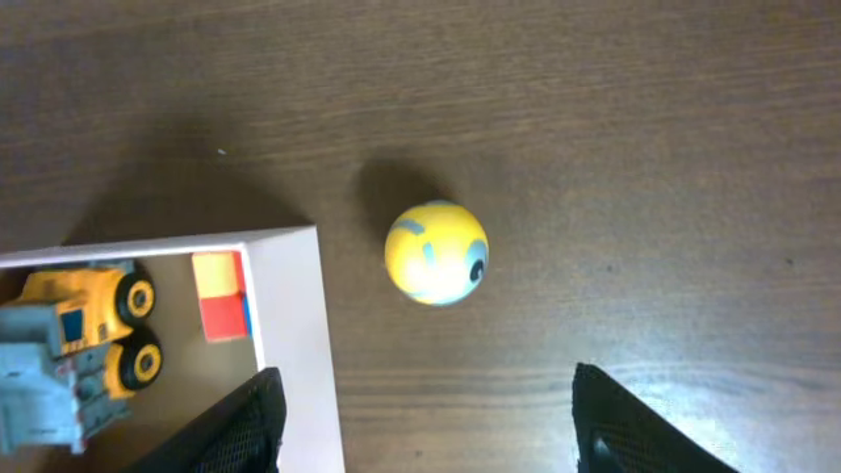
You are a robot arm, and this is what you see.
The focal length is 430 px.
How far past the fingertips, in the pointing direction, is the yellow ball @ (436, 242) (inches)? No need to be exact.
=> Estimated 5 inches.
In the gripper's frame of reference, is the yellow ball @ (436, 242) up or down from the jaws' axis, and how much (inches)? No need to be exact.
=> It's 1 inch down.
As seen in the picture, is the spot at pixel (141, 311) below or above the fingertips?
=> The spot at pixel (141, 311) appears above the fingertips in the picture.
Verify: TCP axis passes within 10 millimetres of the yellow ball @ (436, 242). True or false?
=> False
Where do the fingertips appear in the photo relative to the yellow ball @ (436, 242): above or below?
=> In the photo, the fingertips are below the yellow ball @ (436, 242).
